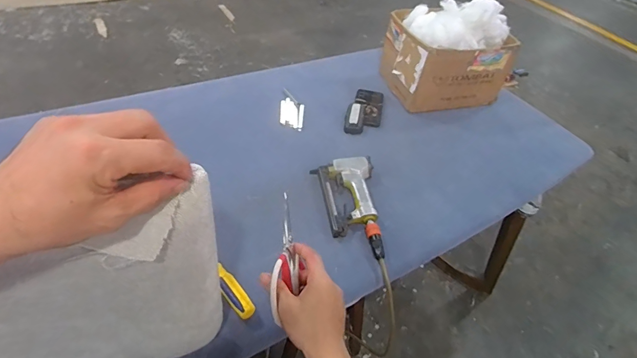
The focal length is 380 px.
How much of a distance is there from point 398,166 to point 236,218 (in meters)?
0.41

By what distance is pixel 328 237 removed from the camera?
76.2cm

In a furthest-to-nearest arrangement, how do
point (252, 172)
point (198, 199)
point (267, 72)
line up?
point (267, 72)
point (252, 172)
point (198, 199)

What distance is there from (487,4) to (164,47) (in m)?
2.25

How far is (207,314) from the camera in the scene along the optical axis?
491 millimetres

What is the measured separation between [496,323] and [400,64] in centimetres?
111.2

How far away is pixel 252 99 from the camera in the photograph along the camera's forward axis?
1.06 metres

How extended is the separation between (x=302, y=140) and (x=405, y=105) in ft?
1.07

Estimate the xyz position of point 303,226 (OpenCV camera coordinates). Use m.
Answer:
(-0.029, 0.096, 0.763)

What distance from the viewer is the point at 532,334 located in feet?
4.60

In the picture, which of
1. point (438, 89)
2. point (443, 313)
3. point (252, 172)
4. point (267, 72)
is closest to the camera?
point (252, 172)

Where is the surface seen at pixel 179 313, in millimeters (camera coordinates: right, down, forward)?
(-163, 158, 448)

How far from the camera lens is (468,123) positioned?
1.10 meters

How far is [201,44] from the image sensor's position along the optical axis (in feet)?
8.84

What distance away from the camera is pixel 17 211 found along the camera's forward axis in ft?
0.79

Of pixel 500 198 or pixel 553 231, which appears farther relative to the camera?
pixel 553 231

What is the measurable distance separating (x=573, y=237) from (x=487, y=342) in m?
0.61

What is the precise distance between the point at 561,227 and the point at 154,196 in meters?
1.88

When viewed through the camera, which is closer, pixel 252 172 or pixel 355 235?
pixel 355 235

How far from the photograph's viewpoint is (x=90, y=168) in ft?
0.81

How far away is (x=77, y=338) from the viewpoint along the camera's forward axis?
1.369 feet

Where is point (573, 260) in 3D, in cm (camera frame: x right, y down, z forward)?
(107.1, 34.1, 159.4)

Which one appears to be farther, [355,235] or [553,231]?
[553,231]
